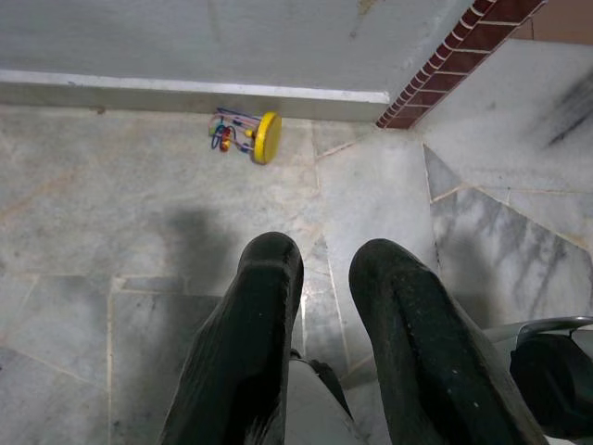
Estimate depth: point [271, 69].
It's 0.544 metres away.
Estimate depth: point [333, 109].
It's 0.650 metres away.
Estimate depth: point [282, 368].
It's 0.060 metres away.
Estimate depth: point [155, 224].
It's 0.642 metres away.
